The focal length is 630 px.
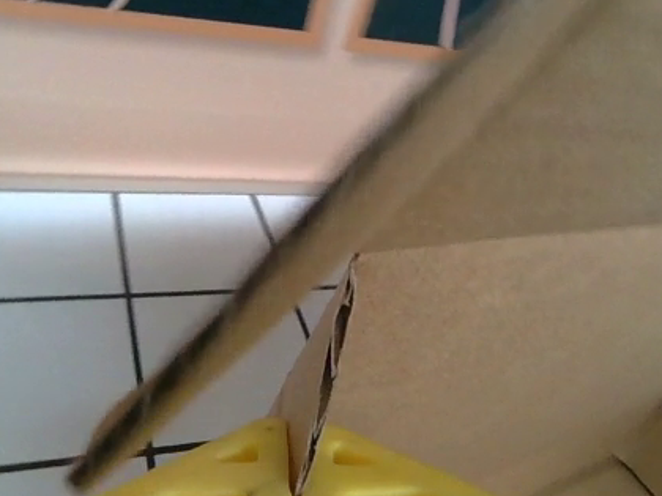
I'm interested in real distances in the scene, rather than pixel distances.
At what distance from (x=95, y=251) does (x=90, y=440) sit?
5.22 inches

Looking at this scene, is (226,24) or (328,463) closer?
(328,463)

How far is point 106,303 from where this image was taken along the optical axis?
344mm

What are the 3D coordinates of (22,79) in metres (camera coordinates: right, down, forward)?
(-0.200, -0.109, 0.385)

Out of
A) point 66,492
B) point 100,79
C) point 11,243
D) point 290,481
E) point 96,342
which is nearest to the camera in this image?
point 290,481

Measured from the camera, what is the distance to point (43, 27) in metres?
0.369

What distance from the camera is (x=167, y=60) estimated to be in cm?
41.1

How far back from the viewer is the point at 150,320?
13.52 inches

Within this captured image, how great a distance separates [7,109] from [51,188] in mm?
59

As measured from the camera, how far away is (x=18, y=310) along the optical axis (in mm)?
322

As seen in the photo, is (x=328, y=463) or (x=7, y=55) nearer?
(x=328, y=463)

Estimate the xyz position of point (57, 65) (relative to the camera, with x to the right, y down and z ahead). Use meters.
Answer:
(-0.177, -0.119, 0.387)

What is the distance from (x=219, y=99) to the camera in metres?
0.443

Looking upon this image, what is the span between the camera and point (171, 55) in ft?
1.344

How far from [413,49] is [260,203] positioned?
165 millimetres

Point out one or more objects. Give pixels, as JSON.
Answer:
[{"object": "paper box", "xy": [535, 339]}]

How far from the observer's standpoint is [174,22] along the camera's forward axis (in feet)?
1.301

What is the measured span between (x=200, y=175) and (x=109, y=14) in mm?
136
